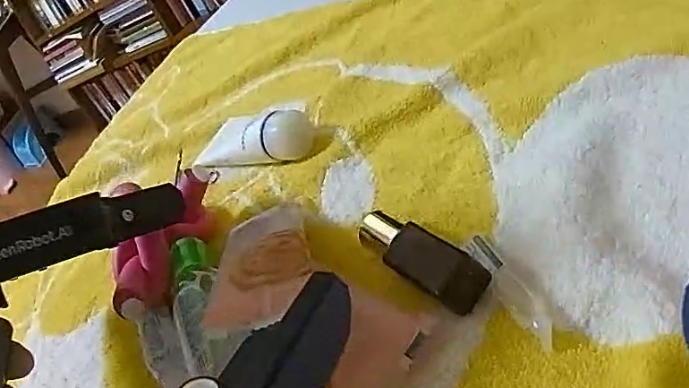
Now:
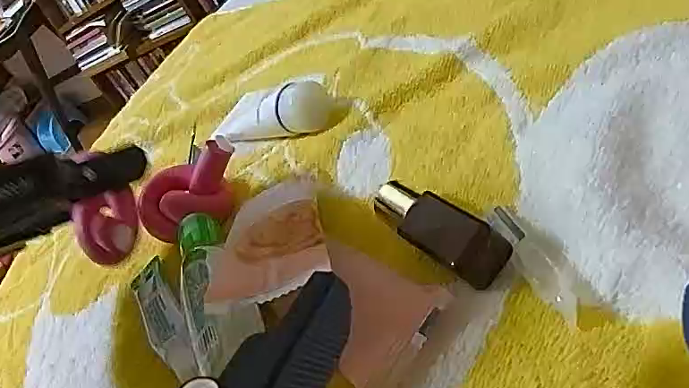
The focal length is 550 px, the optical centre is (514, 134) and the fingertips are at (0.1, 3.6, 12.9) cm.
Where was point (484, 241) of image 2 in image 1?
[464, 269]
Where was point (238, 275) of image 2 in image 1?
[233, 302]
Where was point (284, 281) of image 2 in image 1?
[278, 309]
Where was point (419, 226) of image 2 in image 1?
[402, 255]
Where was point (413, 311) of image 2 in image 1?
[400, 335]
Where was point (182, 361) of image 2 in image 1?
[177, 382]
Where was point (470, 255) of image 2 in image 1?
[451, 283]
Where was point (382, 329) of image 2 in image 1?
[371, 351]
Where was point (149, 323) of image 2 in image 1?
[144, 343]
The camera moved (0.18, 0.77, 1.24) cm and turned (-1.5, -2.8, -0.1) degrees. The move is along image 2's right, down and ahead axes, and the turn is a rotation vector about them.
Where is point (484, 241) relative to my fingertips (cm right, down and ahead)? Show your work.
Same point in image 1: (464, 269)
Lens distortion: too large to triangulate
Depth ≈ 17.5 cm
Right of the camera = (x - centre x) × depth / focal length = (484 - 514) × 17.5 / 550 = -1.0 cm
Down from the camera = (y - centre y) × depth / focal length = (241 - 134) × 17.5 / 550 = 3.4 cm
From the fingertips = (right, down, depth) - fingertips = (-1.0, 3.4, 17.5) - (0.1, 3.6, 12.9) = (-1.1, -0.2, 4.6) cm
Between the fingers? no
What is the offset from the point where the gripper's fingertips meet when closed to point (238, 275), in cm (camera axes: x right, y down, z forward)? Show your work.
Same point in image 1: (233, 302)
Lens distortion: too large to triangulate
Depth ≈ 16.7 cm
Right of the camera ≈ -9.5 cm
Down from the camera ≈ 4.8 cm
From the fingertips = (right, down, depth) - fingertips = (-9.5, 4.8, 16.7) - (0.1, 3.6, 12.9) = (-9.6, 1.2, 3.8) cm
Between the fingers? no
